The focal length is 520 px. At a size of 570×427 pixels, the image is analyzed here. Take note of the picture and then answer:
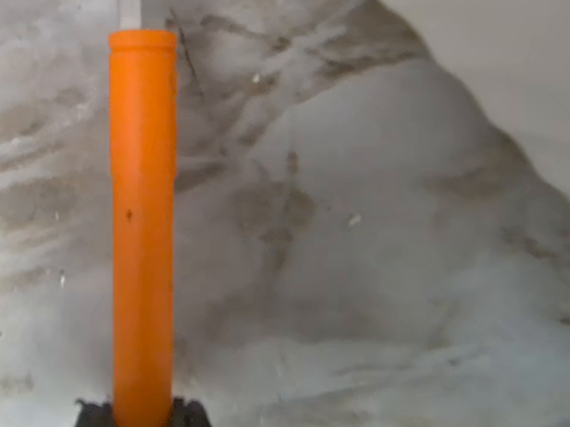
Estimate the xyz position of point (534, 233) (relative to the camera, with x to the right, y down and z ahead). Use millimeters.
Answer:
(53, 3, 136)

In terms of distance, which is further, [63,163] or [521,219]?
[521,219]

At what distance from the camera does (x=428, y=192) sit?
0.126m

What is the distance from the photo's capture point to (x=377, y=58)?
0.115 m

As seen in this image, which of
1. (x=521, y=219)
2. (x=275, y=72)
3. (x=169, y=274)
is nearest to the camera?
(x=169, y=274)

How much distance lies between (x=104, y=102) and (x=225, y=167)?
0.095 feet

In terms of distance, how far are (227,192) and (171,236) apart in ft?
0.096

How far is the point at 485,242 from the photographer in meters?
0.133

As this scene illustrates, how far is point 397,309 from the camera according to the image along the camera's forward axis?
0.429ft

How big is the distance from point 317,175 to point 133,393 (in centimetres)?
5.7

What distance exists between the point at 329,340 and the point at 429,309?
2.3 cm

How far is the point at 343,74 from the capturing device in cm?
11.4

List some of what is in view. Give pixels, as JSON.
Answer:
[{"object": "hex key", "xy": [140, 197]}]

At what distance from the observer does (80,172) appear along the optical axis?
0.101m

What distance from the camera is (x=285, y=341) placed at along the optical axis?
12.4 centimetres

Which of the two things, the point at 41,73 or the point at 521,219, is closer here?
the point at 41,73

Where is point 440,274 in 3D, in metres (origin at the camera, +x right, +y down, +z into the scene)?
(0.032, 0.012, 0.132)

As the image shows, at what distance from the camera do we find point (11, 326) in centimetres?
10.4
